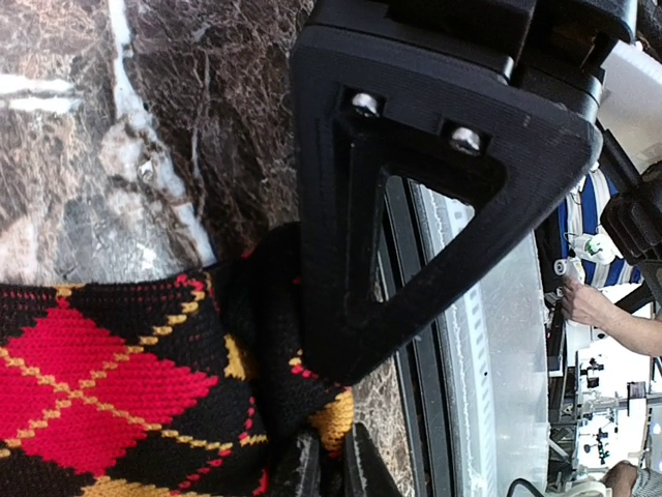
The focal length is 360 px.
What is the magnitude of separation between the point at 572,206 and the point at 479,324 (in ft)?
2.54

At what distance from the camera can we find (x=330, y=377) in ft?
0.27

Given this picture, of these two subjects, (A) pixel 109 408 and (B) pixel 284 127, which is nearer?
(A) pixel 109 408

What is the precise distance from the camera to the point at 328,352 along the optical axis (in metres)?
0.08

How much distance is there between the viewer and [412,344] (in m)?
0.16

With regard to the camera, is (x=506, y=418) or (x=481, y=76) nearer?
(x=481, y=76)

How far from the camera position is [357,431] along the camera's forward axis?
0.08m

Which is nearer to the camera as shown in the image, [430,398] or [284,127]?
[284,127]

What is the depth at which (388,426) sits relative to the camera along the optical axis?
136 millimetres

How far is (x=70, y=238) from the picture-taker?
62 millimetres

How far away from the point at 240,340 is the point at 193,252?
2.5 cm

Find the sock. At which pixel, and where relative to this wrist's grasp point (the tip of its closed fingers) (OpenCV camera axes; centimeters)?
(94, 384), offset (-4.6, -2.8, -3.7)

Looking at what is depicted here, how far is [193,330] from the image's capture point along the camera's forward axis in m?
0.07

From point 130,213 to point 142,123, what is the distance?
24 millimetres

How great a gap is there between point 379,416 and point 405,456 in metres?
0.03

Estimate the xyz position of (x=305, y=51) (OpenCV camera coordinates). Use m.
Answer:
(-0.003, -0.040, 0.063)

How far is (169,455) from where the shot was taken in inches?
2.41

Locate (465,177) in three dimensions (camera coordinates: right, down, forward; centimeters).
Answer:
(3.3, -1.7, 7.6)
